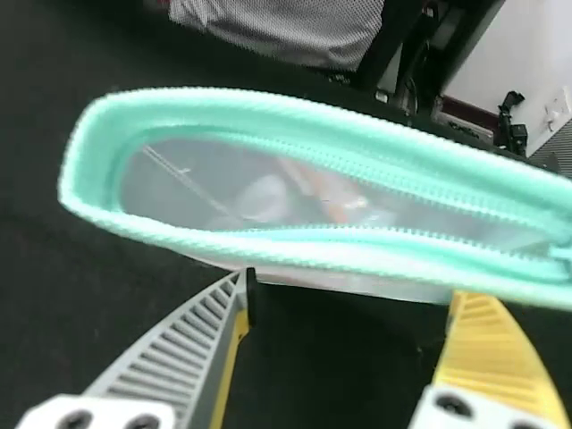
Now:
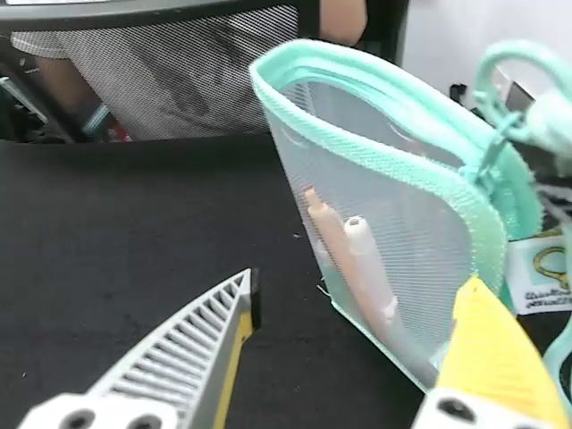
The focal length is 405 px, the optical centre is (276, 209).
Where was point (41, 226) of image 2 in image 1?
[53, 102]
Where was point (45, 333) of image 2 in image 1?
[21, 229]
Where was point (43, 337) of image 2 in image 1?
[18, 232]
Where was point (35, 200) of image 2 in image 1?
[55, 68]
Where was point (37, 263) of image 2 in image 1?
[36, 143]
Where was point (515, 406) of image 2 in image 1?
on the gripper
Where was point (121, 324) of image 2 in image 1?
[108, 252]
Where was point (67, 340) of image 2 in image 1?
[44, 246]
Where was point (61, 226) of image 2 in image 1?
[74, 111]
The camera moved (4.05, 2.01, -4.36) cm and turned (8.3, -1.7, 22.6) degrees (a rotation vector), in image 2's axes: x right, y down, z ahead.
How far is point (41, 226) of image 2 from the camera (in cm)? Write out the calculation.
Match in image 1: (53, 102)
Lens distortion: small
Without the rotation = (53, 102) rotated by (-8.3, 1.7, -22.6) degrees = (59, 251)
Disparity in y = 251 - 226 = 25 px
Pixels from centre = 251 - 209 = 42 px
Depth = (focal length * move down - pixels from centre * move ahead) / disparity = (405 * 2.01 - 42 * (-4.36)) / 25 = (814.05 - (-183.12)) / 25 = 997.17 / 25 = 39.9 cm
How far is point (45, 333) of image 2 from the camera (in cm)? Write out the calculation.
Match in image 1: (21, 229)
Lens distortion: small
Without the rotation = (21, 229) rotated by (-8.3, 1.7, -22.6) degrees = (68, 383)
Disparity in y = 383 - 333 = 50 px
Pixels from centre = 383 - 209 = 174 px
Depth = (focal length * move down - pixels from centre * move ahead) / disparity = (405 * 2.01 - 174 * (-4.36)) / 50 = (814.05 - (-758.64)) / 50 = 1572.69 / 50 = 31.5 cm
